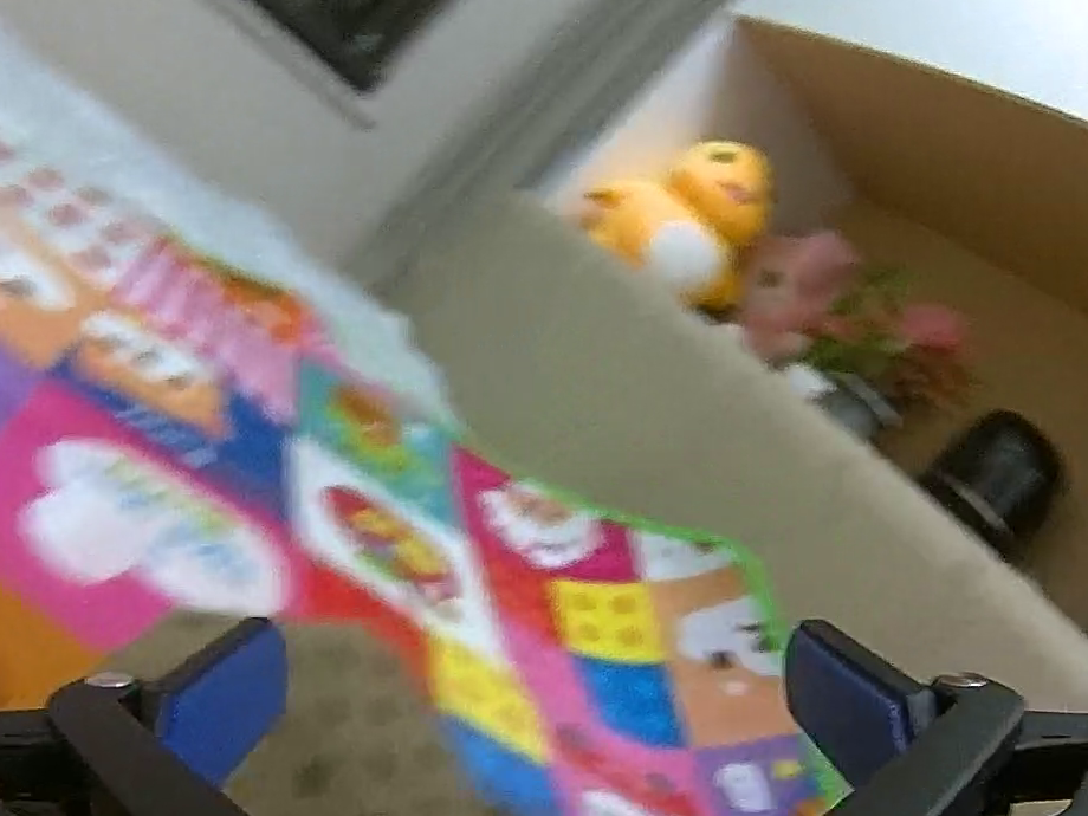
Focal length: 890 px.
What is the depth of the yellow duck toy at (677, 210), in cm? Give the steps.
Physical size ≈ 29.5 cm
Opposite edges: (606, 184), (756, 239)
Size in the image = √((756 - 606)² + (239 - 184)²) = 160 px
Distance = focal length · physical size / size in the image = 890 · 29.5 / 160 = 164.1 cm
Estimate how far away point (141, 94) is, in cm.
194.4
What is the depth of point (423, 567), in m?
0.68
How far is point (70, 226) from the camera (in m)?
0.67
